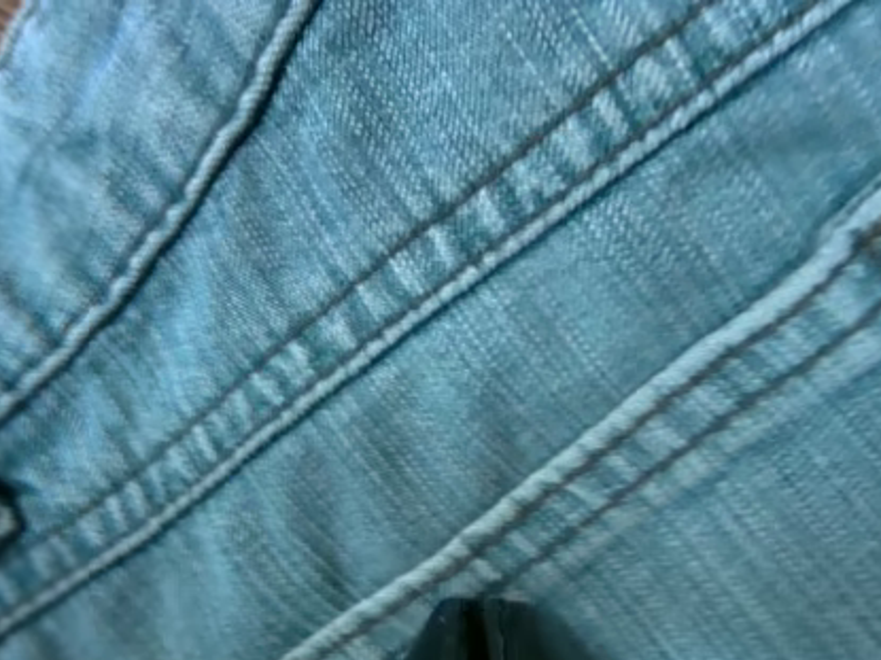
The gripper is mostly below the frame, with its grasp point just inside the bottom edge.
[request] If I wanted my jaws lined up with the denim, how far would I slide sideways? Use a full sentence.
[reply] I need to move sideways to line up with the denim, and the move is 1.8 cm to the right.
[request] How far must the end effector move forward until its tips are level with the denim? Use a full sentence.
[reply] The remaining forward travel before the fingers are even with the denim is 1.7 cm.
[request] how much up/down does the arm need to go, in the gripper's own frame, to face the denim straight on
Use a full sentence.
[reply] Looking through the wrist camera, the vertical separation between the gripper's forward line and the denim is 4.1 cm up.
